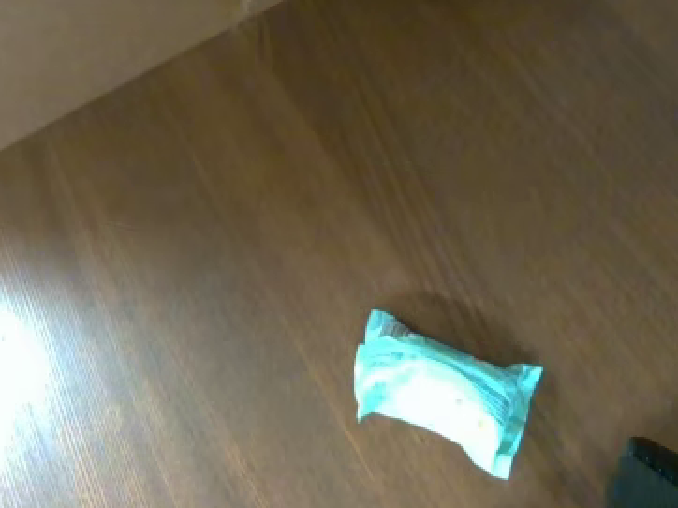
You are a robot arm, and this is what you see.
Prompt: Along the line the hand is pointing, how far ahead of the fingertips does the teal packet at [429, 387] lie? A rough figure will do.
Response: Only counting the approach direction, the teal packet at [429, 387] is forward of the fingertip plane by 10 inches.

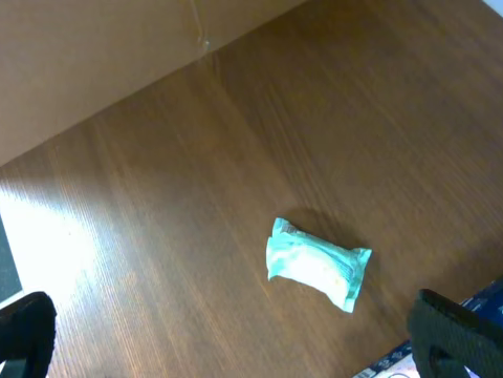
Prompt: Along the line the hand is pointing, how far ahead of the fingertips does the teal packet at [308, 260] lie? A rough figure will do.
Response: Only counting the approach direction, the teal packet at [308, 260] is forward of the fingertip plane by 10 inches.

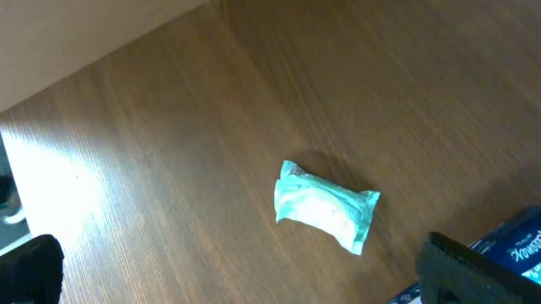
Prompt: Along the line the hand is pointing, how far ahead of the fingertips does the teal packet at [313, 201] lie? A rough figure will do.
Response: Only counting the approach direction, the teal packet at [313, 201] is forward of the fingertip plane by 10 inches.

